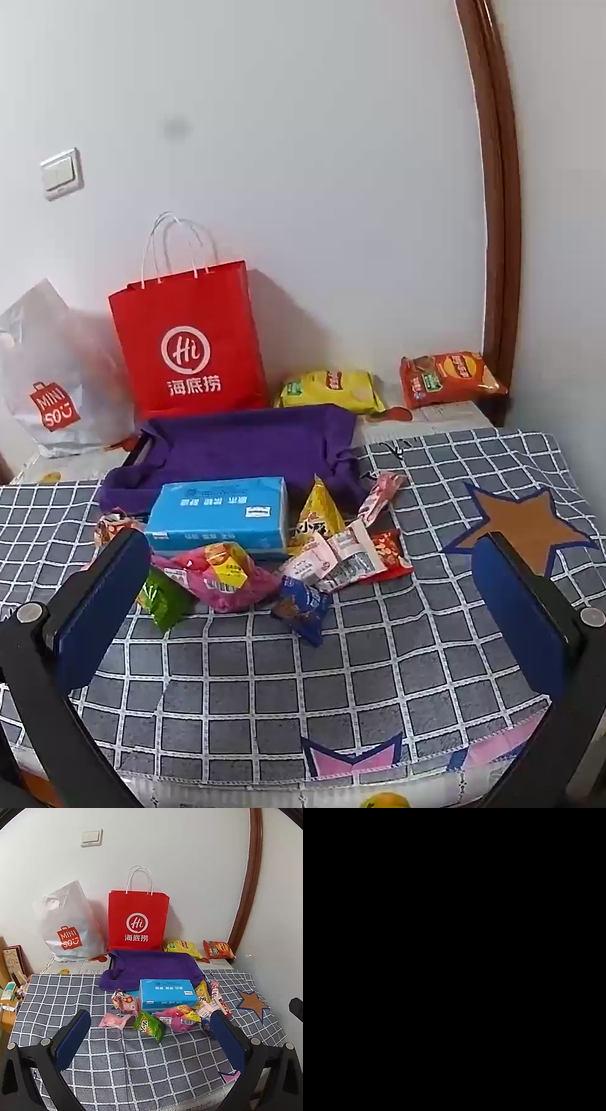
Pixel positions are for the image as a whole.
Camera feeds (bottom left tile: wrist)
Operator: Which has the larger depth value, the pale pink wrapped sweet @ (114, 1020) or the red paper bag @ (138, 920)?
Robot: Measured from the camera, the farther of the pale pink wrapped sweet @ (114, 1020) and the red paper bag @ (138, 920) is the red paper bag.
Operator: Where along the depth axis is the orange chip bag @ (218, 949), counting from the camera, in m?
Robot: The z-distance from the camera to the orange chip bag @ (218, 949) is 0.718 m.
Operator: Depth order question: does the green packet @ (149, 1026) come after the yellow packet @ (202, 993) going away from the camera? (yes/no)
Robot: No.
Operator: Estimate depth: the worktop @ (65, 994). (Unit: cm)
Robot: Looking through the camera, the worktop @ (65, 994) is about 38.2 cm away.
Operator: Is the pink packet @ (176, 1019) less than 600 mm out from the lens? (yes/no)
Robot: Yes.
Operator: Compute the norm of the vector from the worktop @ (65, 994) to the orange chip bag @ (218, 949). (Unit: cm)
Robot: Measured point to point, the worktop @ (65, 994) and the orange chip bag @ (218, 949) are 73.9 cm apart.
